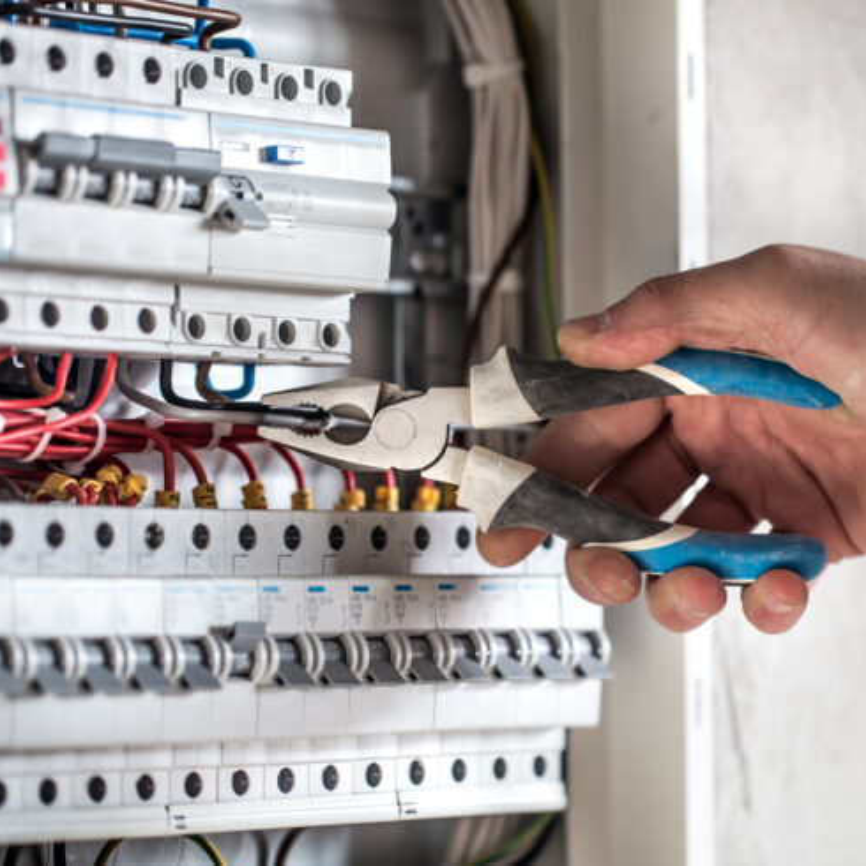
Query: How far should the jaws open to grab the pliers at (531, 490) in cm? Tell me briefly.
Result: roughly 4.9 centimetres
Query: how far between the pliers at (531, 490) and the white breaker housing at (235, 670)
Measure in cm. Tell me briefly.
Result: approx 10.2 centimetres
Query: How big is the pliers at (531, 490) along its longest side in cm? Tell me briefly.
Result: My estimate is 16.9 centimetres.
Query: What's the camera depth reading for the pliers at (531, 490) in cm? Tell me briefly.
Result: Maybe 67.3 centimetres.
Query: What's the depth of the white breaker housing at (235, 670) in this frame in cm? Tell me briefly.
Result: The camera is 63.5 centimetres from the white breaker housing at (235, 670).
